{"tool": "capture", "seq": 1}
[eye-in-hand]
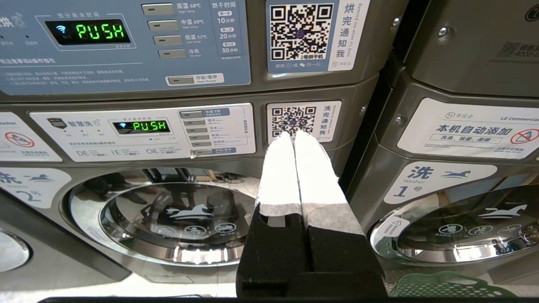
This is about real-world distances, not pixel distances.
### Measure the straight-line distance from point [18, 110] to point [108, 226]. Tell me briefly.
Estimated: 38.7 cm.

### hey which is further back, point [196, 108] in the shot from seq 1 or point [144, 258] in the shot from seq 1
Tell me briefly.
I think point [144, 258] in the shot from seq 1.

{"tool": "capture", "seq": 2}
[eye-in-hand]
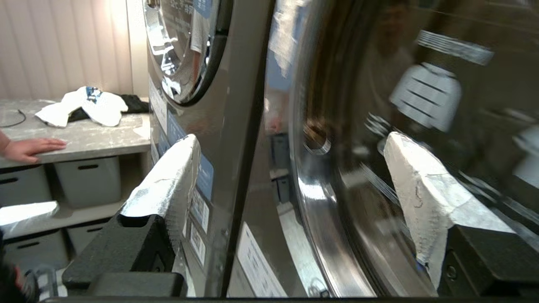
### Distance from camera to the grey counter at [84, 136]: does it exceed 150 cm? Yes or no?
no

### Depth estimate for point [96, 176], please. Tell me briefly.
130.0 cm.

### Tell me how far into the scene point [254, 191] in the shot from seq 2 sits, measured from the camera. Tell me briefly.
39.9 cm.

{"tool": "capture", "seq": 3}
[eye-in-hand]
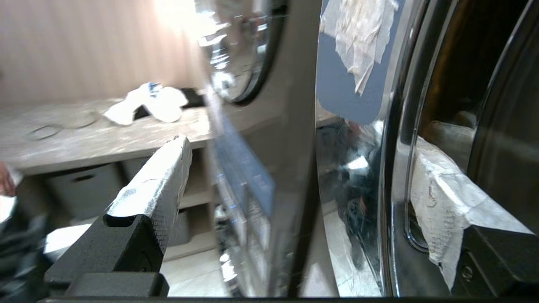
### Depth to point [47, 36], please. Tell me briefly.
Roughly 122.4 cm.

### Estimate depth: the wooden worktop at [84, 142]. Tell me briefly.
Depth: 116.1 cm.

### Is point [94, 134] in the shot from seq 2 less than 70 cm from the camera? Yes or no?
no

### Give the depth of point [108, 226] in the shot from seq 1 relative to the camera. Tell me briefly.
Close to 64.1 cm.

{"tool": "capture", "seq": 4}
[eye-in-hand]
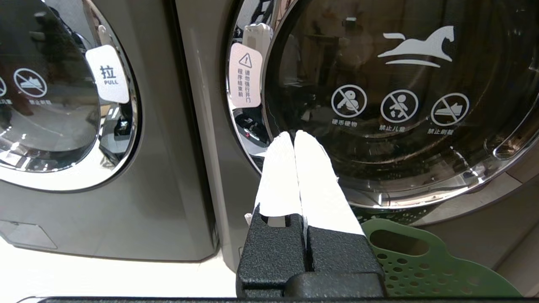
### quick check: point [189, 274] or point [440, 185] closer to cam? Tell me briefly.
That would be point [440, 185].

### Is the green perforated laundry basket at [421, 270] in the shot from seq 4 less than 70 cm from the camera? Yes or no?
yes

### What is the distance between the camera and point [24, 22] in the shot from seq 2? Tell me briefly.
Roughly 122.2 cm from the viewpoint.

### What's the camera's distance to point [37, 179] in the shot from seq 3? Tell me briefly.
I'd say 108.8 cm.

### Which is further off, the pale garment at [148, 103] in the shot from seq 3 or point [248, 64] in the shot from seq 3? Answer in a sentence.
The pale garment at [148, 103] in the shot from seq 3 sits farther back.

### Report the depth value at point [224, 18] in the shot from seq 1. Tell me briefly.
About 25.9 cm from the camera.

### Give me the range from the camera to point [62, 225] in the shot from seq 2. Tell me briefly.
About 132.2 cm.

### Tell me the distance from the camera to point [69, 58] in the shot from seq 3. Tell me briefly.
130.2 cm, roughly.

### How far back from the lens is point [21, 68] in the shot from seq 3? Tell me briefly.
Roughly 124.7 cm.

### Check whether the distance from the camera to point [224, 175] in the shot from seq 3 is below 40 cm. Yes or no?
no

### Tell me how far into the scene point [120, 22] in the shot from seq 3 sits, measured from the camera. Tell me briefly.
Its depth is about 131.7 cm.

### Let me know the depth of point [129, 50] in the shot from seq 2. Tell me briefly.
It's 150.3 cm away.

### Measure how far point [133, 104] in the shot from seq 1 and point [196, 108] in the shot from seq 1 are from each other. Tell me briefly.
I get 7.6 cm.

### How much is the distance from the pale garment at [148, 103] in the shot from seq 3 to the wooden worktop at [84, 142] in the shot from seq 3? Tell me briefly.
Around 35.0 cm.

